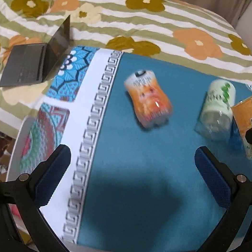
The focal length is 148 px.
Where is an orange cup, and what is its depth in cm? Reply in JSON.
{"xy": [149, 101], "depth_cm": 21.7}
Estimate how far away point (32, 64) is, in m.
0.528
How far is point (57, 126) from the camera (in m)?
0.239
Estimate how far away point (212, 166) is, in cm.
7.9
